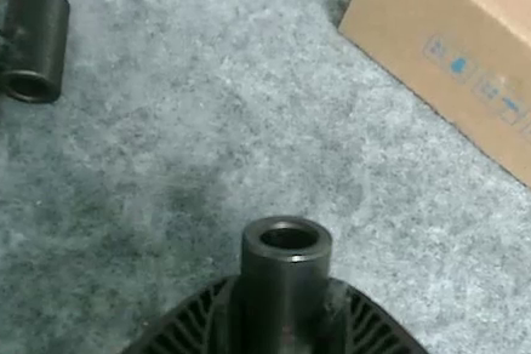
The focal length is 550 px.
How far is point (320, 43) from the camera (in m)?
0.212
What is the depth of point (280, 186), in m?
0.181
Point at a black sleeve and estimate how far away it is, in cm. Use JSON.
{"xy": [286, 263], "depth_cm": 11.0}
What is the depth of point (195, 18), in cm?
20.1
